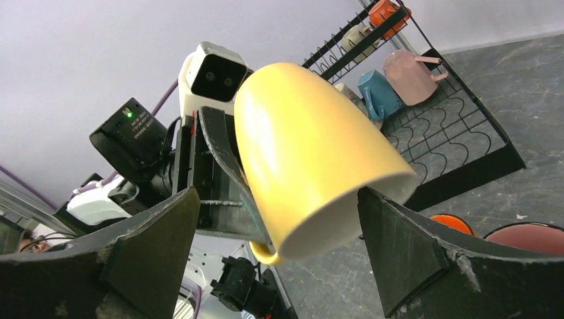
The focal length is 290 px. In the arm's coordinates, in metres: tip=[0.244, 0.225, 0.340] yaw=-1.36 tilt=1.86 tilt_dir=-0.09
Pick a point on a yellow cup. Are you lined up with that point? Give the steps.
Yellow cup: pixel (316, 152)
Spot straight below the gripper: (324, 232)
Offset right in the picture ≈ 0.031 m (measured parallel to the ground, though from here the point appears left of the landing spot)
Offset up in the picture ≈ -0.009 m (measured parallel to the ground, though from here the point appears above the landing spot)
Picture right, in the arm's axes = (cos(yaw), sin(yaw)) = (cos(-1.36), sin(-1.36)) = (0.209, -0.978)
Picture up, in the arm's axes = (-sin(yaw), cos(yaw)) = (0.978, 0.209)
Move = offset right × picture right + offset up × picture up = 0.031 × (0.209, -0.978) + (-0.009) × (0.978, 0.209) = (-0.002, -0.032) m
New position = tip + move = (0.244, 0.225) + (-0.002, -0.032) = (0.242, 0.193) m
Distance to move = √((-0.002)² + (-0.032)²) = 0.032 m
Lined up (within 0.02 m)? 0.032 ≥ 0.02, so no
